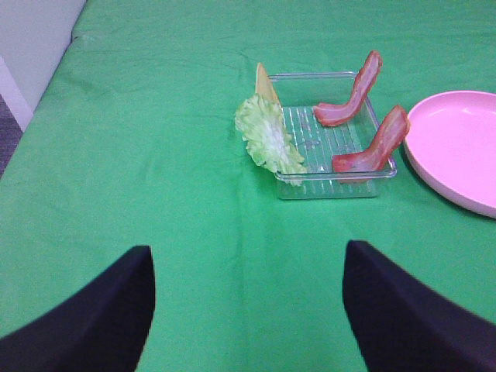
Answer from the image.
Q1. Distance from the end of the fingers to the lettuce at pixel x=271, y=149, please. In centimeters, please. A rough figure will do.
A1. 31

